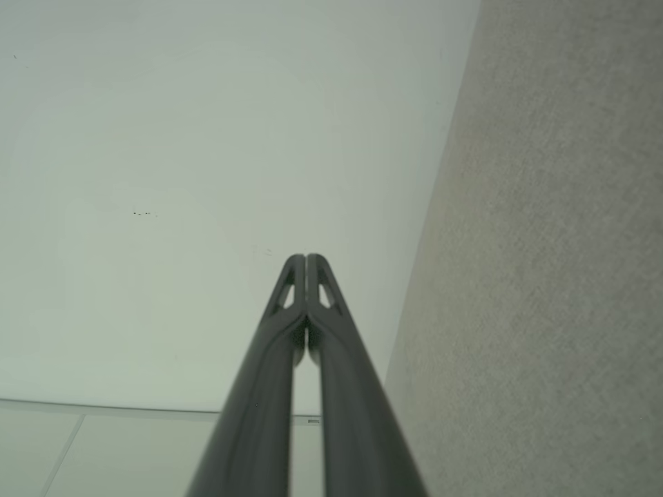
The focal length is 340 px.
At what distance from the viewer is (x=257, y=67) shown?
0.495 meters

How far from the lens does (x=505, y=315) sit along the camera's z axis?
22.7 cm

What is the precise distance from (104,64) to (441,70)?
50.8cm

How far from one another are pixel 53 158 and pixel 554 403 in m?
0.739

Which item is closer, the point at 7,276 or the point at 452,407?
the point at 452,407

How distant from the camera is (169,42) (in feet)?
1.529

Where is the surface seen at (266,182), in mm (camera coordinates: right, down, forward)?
(-119, -121, 603)

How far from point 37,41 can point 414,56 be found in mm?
555

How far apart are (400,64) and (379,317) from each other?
543 millimetres

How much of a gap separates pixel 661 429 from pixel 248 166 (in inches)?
22.50

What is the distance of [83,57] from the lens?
17.98 inches

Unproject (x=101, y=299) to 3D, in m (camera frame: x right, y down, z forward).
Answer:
(-0.513, 0.113, 0.702)

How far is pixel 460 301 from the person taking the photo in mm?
300

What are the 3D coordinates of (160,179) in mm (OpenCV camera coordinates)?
(-310, -125, 582)

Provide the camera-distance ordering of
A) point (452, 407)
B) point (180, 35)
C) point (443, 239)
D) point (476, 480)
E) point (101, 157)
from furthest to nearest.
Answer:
point (101, 157)
point (180, 35)
point (443, 239)
point (452, 407)
point (476, 480)

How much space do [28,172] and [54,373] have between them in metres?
0.557

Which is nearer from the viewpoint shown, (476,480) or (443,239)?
(476,480)

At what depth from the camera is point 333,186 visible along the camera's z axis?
0.616 m

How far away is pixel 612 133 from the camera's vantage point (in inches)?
5.96

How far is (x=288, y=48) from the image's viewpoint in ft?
1.586

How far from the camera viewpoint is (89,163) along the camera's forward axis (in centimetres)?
54.9

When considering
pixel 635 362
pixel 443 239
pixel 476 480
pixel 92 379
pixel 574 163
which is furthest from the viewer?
pixel 92 379
